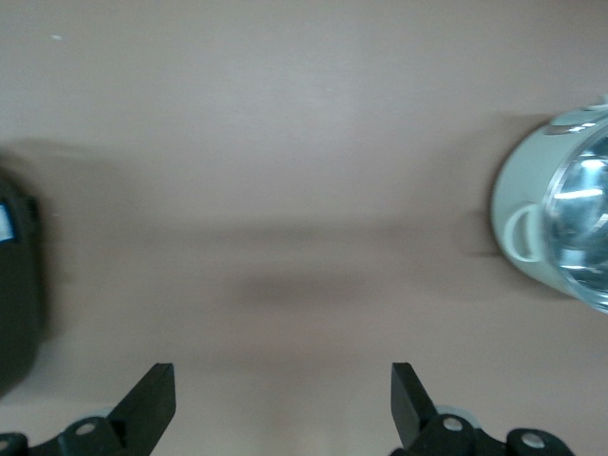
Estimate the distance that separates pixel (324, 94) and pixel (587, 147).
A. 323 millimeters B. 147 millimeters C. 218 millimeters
A
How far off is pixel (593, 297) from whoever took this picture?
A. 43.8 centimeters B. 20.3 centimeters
A
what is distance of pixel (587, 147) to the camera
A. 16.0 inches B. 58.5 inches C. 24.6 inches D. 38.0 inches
A
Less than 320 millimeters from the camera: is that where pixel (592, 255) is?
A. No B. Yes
A
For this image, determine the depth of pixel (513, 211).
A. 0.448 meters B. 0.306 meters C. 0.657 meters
A
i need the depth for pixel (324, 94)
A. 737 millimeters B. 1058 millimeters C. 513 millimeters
C
